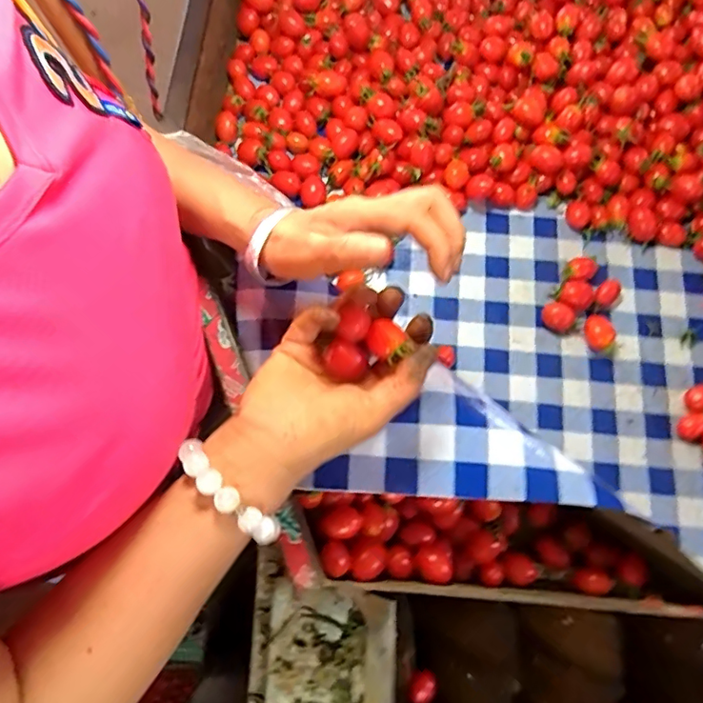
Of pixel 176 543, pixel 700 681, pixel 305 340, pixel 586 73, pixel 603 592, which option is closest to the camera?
pixel 176 543

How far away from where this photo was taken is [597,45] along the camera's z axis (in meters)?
0.585

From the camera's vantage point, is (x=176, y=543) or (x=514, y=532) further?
(x=514, y=532)

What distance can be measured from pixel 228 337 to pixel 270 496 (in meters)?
0.147

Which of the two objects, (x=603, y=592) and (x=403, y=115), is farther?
(x=403, y=115)

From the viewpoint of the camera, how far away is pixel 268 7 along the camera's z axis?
595 mm

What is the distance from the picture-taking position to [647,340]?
20.28 inches

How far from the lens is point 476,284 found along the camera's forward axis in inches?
21.08

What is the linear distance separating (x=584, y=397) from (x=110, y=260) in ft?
1.374

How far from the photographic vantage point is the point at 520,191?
0.546 metres

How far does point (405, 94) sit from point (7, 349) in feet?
1.558

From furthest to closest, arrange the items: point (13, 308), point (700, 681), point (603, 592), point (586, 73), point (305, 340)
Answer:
point (586, 73) → point (700, 681) → point (603, 592) → point (305, 340) → point (13, 308)

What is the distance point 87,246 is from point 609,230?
0.490 metres

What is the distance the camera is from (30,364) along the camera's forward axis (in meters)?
0.219

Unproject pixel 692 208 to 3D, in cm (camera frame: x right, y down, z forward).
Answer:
(34.6, -14.6, 54.2)

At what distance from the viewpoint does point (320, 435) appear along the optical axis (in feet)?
1.025

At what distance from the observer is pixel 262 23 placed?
0.599 meters

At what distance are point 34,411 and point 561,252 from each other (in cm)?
48.5

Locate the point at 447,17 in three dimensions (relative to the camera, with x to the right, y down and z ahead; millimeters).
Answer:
(111, -385, 616)

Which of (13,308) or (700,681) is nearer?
(13,308)

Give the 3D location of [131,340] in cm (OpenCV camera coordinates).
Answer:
(-11.5, -0.6, 27.9)

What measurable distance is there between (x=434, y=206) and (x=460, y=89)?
31.3 centimetres

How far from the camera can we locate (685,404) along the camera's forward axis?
0.490 metres
